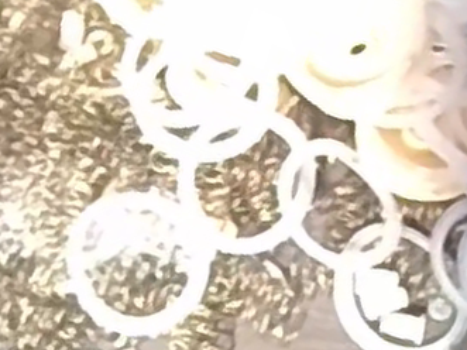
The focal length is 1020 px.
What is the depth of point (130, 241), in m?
0.37
